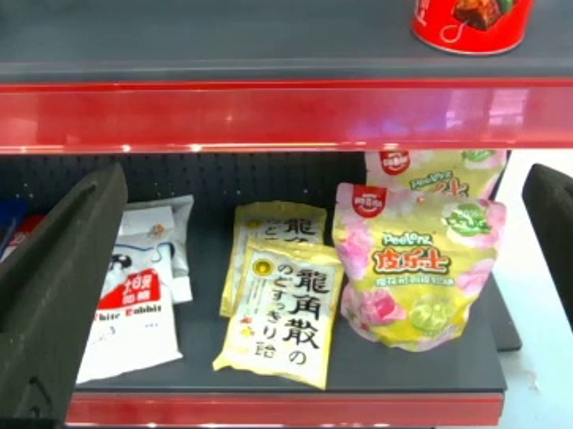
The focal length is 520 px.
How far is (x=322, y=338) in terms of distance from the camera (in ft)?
2.130

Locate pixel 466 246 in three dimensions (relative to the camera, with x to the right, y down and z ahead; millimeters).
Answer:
(191, 35, 560)

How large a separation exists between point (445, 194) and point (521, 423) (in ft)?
2.318

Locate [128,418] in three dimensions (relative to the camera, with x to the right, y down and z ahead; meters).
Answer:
(-0.195, 0.251, 0.641)

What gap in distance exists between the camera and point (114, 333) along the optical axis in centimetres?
64.3

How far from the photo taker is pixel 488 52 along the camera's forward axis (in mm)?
296

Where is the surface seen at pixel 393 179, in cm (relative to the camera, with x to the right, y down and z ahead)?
(12.2, -4.1, 59.9)

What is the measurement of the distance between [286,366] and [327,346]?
2.35 inches

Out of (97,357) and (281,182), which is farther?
(281,182)

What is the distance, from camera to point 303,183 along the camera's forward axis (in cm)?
78.5

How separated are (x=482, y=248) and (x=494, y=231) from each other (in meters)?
0.023

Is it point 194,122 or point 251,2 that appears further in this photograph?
point 251,2

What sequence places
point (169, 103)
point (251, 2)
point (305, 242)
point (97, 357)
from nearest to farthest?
point (169, 103) → point (251, 2) → point (97, 357) → point (305, 242)

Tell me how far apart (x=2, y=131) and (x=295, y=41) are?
0.585ft

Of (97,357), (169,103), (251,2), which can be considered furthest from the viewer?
(97,357)

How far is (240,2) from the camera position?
1.168 feet

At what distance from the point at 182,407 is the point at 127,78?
0.468 metres

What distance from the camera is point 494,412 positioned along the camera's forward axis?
0.645 metres

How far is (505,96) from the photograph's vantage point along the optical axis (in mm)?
294

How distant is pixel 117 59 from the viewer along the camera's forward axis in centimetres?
29.8

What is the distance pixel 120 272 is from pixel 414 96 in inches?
19.95

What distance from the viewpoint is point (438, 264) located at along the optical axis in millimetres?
577

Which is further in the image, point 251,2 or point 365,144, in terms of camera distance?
point 251,2
